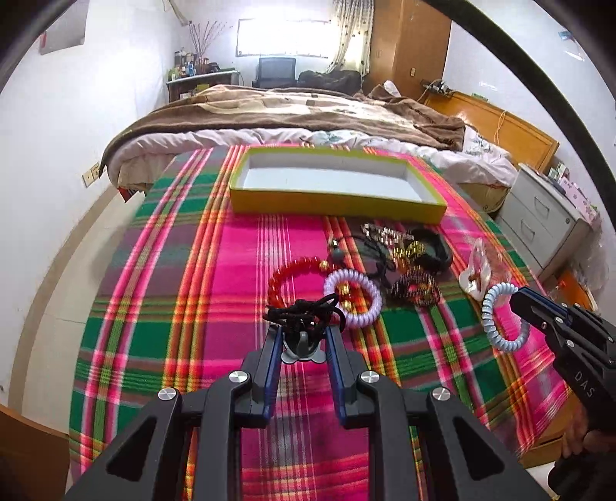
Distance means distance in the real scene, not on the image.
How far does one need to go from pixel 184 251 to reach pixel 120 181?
0.711m

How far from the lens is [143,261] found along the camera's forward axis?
0.676 feet

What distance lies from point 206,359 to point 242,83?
295.2cm

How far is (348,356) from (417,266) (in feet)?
0.581

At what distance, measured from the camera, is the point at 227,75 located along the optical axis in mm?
1781

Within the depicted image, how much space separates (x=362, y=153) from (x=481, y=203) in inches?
35.54

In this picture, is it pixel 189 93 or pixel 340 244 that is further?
pixel 189 93

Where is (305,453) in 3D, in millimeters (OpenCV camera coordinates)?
(0, 114, 115)

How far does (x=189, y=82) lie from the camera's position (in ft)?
5.690

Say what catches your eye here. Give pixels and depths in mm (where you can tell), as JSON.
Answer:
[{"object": "empty yellow-green box", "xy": [335, 200], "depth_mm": 265}, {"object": "lilac coil bracelet", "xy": [354, 296]}, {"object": "bed", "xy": [289, 112], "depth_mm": 880}, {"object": "grey pendant", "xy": [303, 314], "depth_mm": 117}, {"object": "red bead bracelet", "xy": [292, 273]}, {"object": "plaid cloth", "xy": [239, 269], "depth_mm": 211}]

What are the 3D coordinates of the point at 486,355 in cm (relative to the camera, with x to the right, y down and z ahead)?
(17.1, 8.1, 16.5)

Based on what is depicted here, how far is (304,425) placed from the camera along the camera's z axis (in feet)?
0.421

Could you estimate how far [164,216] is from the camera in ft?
0.848

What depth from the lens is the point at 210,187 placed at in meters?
0.312

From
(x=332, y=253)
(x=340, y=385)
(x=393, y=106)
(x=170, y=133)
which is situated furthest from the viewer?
(x=393, y=106)

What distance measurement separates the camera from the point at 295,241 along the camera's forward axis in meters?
0.243

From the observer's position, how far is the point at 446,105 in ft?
4.768

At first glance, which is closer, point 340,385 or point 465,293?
point 340,385
